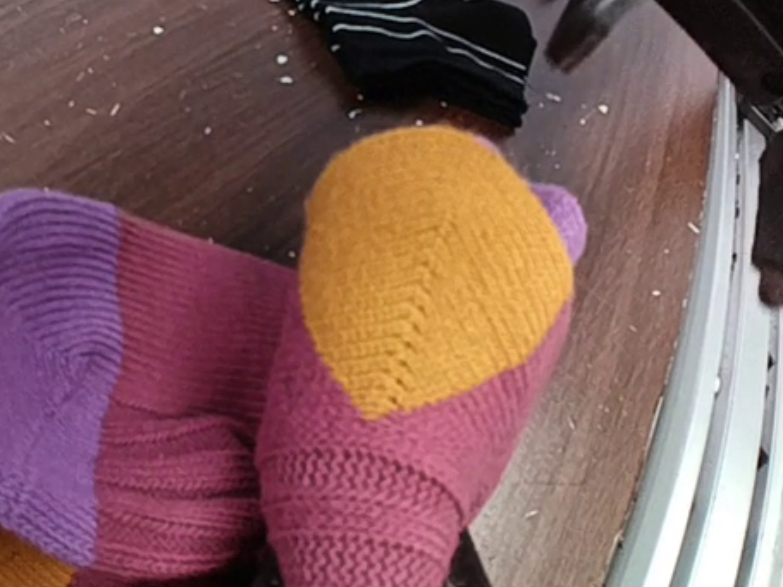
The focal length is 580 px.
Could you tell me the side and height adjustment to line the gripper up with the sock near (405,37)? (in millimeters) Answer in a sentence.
The in-plane displacement between the gripper axis and the sock near (405,37) amounts to 11 mm right and 70 mm up.

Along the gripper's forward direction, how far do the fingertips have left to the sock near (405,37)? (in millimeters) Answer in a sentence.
The sock near (405,37) lies ahead of the gripper tips, along the gripper axis, by 151 mm.

